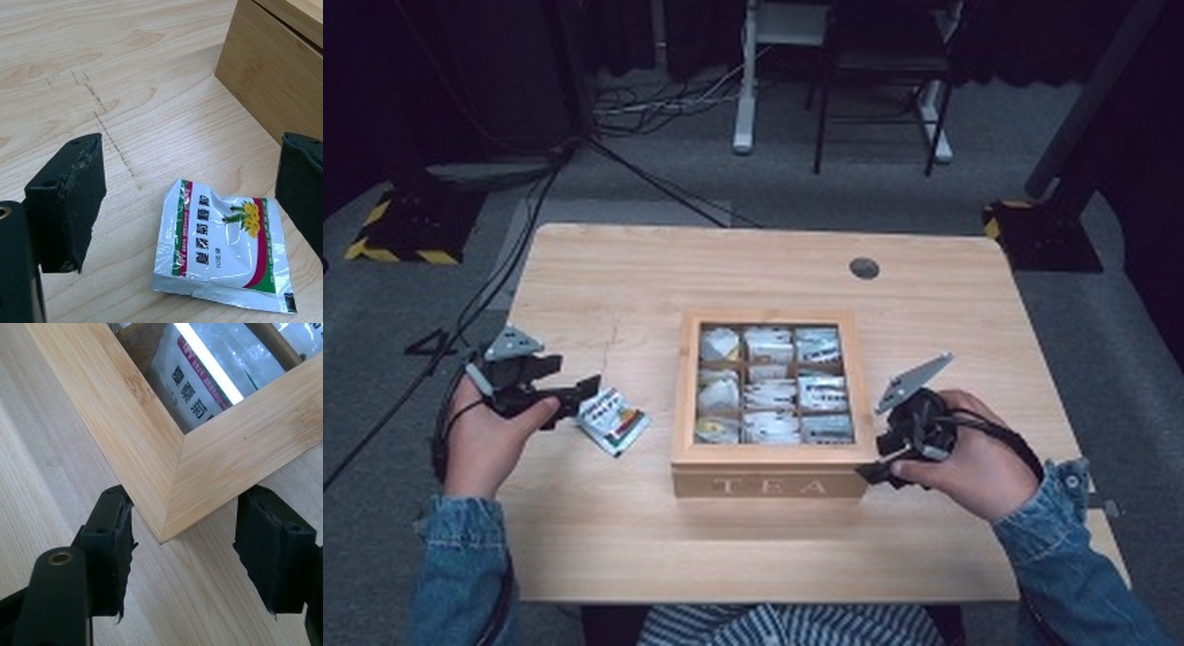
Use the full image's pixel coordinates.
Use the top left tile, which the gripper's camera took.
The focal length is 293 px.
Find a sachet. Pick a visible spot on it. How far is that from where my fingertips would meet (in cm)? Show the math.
Where the fingertips would meet: at (185, 149), depth ≈ 10.8 cm
Sachet: at (223, 248), depth ≈ 16.4 cm
Forward = object depth - fingertip depth = 16.4 - 10.8 = 5.6 cm
Right of the fingertips ≈ 2.4 cm
Down from the fingertips ≈ 5.3 cm
Distance = √(forward² + right² + down²) = √(5.6² + 2.4² + 5.3²) = 8.1 cm
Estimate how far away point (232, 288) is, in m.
0.155
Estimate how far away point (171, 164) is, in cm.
20.5
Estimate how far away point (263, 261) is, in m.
0.164
